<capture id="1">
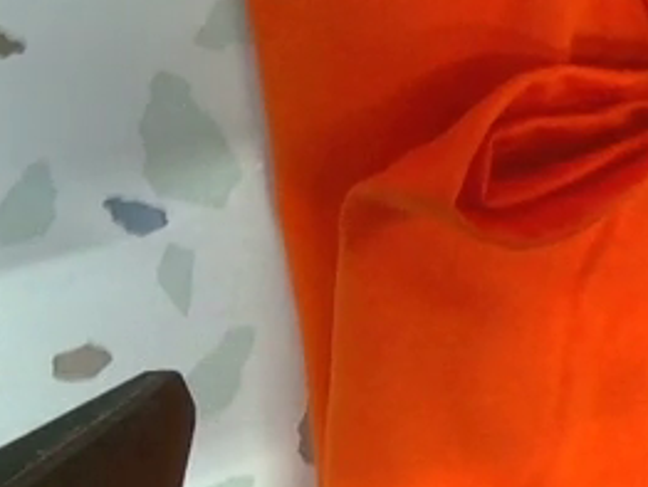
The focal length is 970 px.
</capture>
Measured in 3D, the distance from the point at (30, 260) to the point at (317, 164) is 0.052 m.
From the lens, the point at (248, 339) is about 0.201 m away.
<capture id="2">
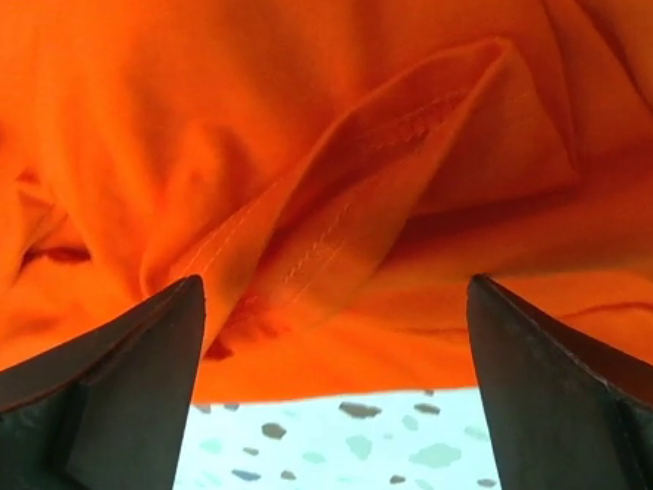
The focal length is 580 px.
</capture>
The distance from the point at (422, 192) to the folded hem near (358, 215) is 0.019 m.
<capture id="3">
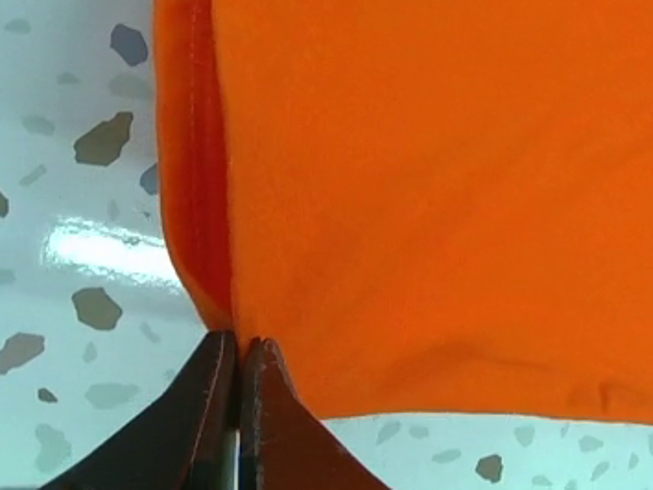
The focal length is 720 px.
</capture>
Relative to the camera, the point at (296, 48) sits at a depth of 0.277 m.
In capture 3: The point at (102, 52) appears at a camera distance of 0.256 m.
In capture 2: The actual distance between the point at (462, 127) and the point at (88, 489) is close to 0.111 m.
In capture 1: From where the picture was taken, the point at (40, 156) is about 0.174 m away.
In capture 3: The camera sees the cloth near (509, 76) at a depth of 0.316 m.
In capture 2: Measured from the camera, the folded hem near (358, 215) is 0.162 m away.
